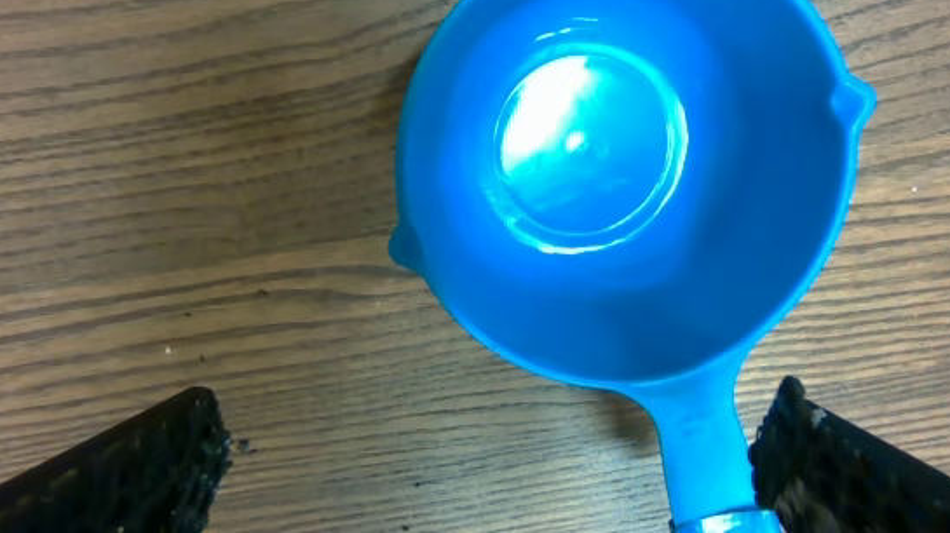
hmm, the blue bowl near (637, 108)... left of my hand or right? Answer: Right for the blue bowl.
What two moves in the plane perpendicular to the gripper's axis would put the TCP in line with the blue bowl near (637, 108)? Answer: Go 34 mm right and 35 mm up.
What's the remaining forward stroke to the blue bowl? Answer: About 69 mm, forward only.
